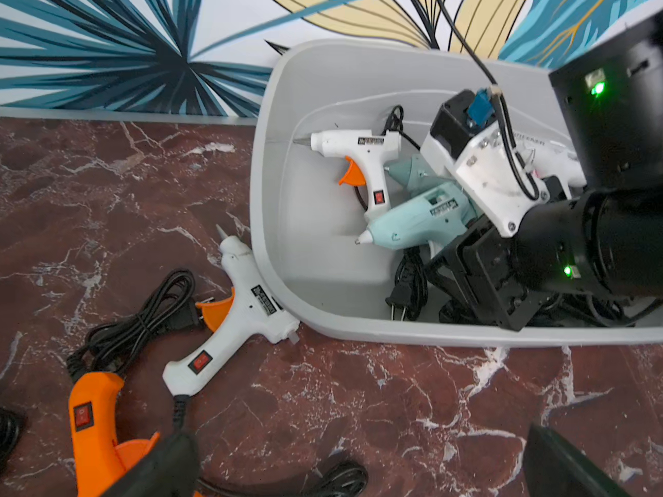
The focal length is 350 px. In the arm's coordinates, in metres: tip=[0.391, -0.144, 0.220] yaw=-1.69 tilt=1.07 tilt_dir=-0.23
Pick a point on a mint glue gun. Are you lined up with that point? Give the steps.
Mint glue gun: pixel (424, 218)
Where the gripper would land if it went straight down: (305, 474)
Error right in the image ≈ 0.089 m
Error up in the image ≈ 0.190 m
Image right, in the arm's axes = (cos(yaw), sin(yaw)) = (cos(-1.69), sin(-1.69)) = (-0.119, -0.993)
Image up, in the arm's axes = (-sin(yaw), cos(yaw)) = (0.993, -0.119)
Move = error right × image right + error up × image up = 0.089 × (-0.119, -0.993) + 0.190 × (0.993, -0.119) = (0.178, -0.111) m
Target = tip + move = (0.391, -0.144) + (0.178, -0.111) = (0.569, -0.255) m
Distance to move = √(0.178² + (-0.111)²) = 0.210 m
Lined up (within 0.02 m)? 0.210 ≥ 0.02, so no
